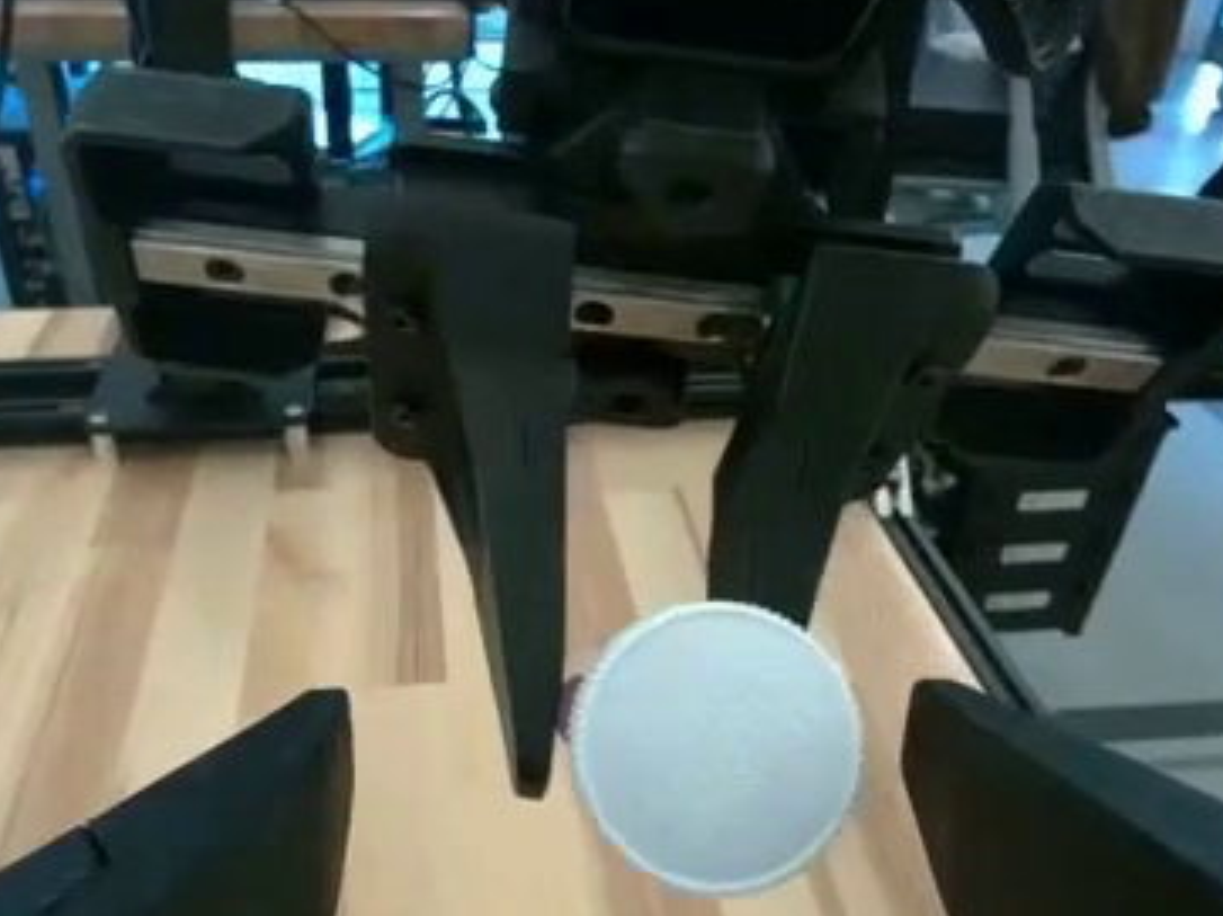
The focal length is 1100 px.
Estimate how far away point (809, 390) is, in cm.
16.0
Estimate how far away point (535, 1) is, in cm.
16.4
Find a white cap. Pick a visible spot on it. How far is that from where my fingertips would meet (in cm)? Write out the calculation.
Where the fingertips would meet: at (629, 736), depth ≈ 11.0 cm
White cap: at (714, 721), depth ≈ 10.3 cm
Ahead = object depth − fingertip depth = 10.3 − 11.0 = -0.7 cm
Right of the fingertips ≈ 0.7 cm
Down from the fingertips ≈ -0.2 cm
Straight-line distance = √(ahead² + right² + down²) = √((-0.7)² + 0.7² + (-0.2)²) = 1.0 cm
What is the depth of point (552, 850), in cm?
40.5
